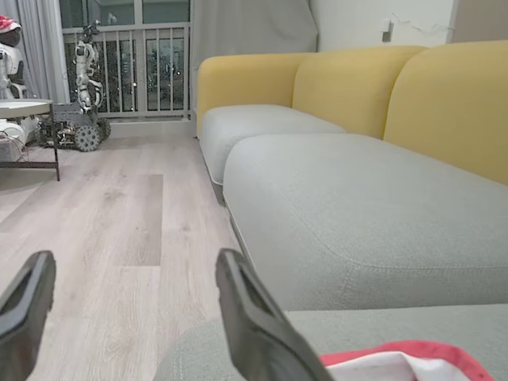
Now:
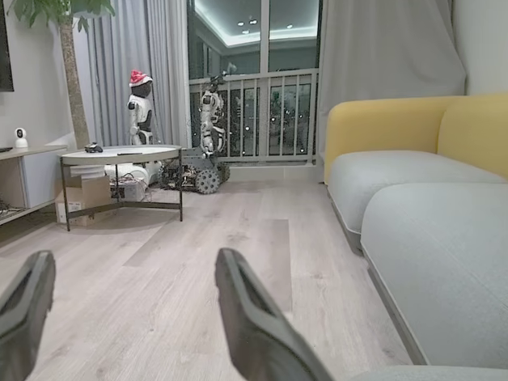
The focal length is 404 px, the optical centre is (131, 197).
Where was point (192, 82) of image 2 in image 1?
[66, 31]
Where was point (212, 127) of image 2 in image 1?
[88, 80]
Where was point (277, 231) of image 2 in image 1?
[152, 186]
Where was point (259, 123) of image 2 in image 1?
[136, 77]
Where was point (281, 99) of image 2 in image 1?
[157, 53]
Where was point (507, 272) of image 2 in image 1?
[331, 215]
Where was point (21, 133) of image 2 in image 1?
out of view
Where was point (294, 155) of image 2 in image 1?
[171, 110]
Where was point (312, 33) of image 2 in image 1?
out of view
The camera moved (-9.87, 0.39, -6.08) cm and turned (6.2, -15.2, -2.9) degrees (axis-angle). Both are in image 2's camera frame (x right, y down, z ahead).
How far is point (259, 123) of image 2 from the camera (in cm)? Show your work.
Same point in image 1: (136, 77)
Lens distortion: small
With the camera's turn undone = (136, 77) rotated by (-6.2, 15.2, 2.9) degrees = (250, 123)
Parallax in x = 250 - 259 = -9 px, too small to triangulate
Depth ≈ 386.9 cm
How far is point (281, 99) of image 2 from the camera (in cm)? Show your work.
Same point in image 1: (157, 53)
Lens distortion: small
With the camera's turn undone = (157, 53) rotated by (-6.2, 15.2, 2.9) degrees = (273, 99)
Parallax in x = 273 - 281 = -8 px, too small to triangulate
Depth ≈ 376.6 cm
